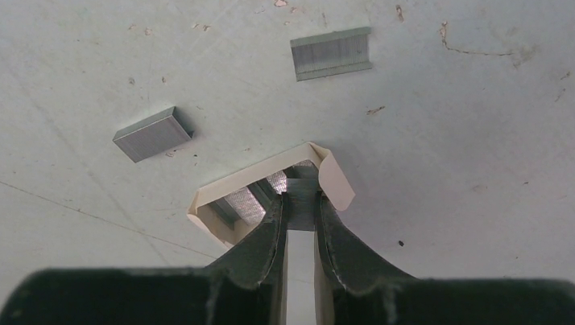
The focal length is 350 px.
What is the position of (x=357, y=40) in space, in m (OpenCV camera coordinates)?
(0.024, -0.041, 0.115)

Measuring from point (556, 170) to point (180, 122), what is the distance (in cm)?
17.7

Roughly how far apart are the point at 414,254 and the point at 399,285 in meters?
0.190

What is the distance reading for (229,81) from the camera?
4.85 inches

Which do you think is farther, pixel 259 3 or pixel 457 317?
pixel 259 3

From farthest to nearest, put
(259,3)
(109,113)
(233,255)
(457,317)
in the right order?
1. (109,113)
2. (259,3)
3. (233,255)
4. (457,317)

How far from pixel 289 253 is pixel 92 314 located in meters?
0.055

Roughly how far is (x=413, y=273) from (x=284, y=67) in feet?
0.548

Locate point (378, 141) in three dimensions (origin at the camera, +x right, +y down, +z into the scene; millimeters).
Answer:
(38, -9, 145)

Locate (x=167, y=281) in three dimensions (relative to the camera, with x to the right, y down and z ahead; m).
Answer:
(-0.011, 0.011, 0.034)

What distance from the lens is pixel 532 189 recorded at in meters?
0.172

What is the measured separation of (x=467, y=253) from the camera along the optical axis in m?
0.209

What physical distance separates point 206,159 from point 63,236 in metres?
0.088

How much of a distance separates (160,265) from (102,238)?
0.035 m

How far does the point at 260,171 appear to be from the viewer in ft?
0.481

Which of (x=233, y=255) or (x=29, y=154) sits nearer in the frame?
(x=233, y=255)

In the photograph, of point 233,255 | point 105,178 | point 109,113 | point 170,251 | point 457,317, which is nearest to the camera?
point 457,317

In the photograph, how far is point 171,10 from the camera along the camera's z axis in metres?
0.106

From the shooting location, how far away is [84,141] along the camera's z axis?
13.7 centimetres

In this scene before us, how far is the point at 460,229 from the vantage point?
192mm

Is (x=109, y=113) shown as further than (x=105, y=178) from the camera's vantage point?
No

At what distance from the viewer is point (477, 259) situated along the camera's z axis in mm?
214

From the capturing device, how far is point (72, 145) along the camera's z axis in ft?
0.452
